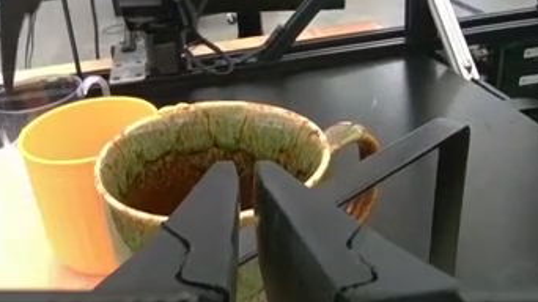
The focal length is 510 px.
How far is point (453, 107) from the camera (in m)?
0.556
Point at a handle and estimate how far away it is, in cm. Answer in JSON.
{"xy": [346, 134], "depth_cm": 25.0}
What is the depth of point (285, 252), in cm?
8.0
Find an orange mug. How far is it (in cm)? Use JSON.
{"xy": [63, 139], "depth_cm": 33.7}
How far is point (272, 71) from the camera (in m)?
0.710
